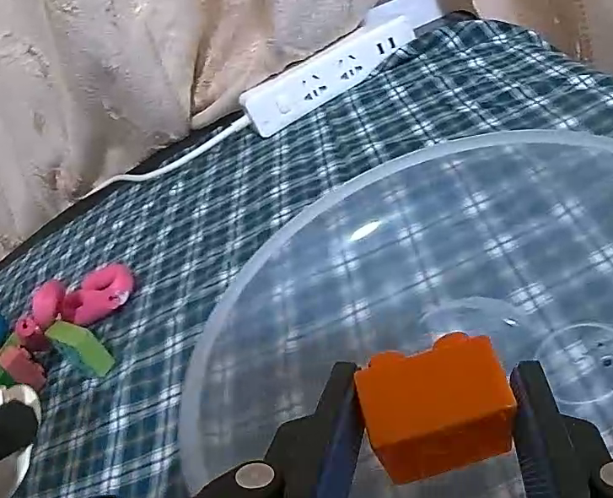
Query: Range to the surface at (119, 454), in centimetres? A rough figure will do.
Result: About 25 cm.
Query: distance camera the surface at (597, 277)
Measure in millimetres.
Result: About 191 mm.
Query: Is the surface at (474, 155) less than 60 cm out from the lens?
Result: Yes.
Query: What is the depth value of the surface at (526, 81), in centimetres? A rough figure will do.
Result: About 34 cm.
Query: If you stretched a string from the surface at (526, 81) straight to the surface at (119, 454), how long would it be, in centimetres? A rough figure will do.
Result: About 36 cm.
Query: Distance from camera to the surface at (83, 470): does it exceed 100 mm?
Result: Yes.
